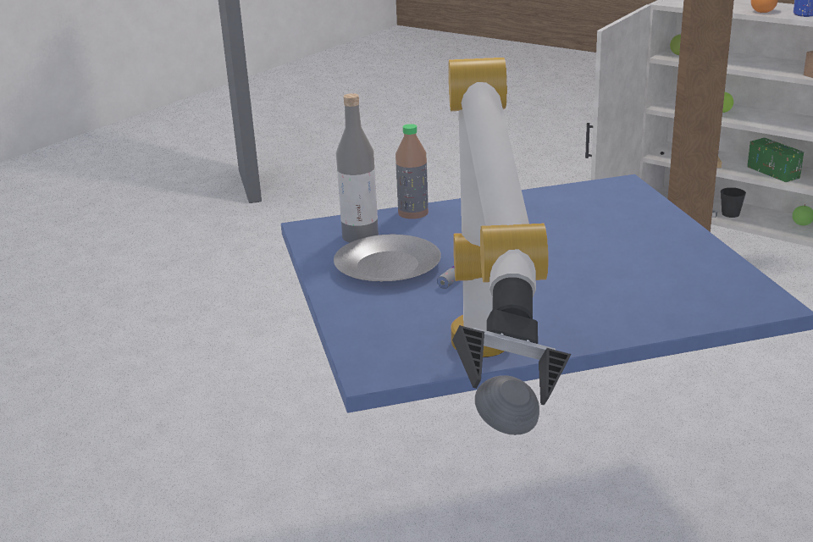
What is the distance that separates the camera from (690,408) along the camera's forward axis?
2600mm

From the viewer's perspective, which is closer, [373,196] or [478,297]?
[478,297]

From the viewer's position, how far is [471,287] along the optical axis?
165.0cm

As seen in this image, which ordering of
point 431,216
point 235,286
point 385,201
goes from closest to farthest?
point 431,216 < point 235,286 < point 385,201

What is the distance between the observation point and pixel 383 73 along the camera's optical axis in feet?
18.008

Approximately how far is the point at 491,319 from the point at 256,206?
107.68 inches

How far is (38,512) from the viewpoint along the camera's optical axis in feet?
7.663

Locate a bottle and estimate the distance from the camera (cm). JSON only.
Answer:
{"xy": [412, 175], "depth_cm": 215.4}

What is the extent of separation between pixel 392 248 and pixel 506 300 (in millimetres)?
783

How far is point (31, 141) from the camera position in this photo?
179.82 inches

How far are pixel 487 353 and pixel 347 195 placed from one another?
0.538 metres

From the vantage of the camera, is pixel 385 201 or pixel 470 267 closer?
pixel 470 267

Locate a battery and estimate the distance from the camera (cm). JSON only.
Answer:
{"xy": [446, 279], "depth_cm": 189.0}

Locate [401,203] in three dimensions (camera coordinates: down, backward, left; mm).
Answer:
(-144, -2193, 10)

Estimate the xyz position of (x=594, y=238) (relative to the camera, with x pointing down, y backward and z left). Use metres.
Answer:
(-0.066, -2.075, -0.382)

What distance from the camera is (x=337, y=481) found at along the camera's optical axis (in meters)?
2.394

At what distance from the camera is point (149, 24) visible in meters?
4.928

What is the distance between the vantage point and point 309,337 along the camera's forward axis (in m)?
2.999

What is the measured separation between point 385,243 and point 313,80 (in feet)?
11.507
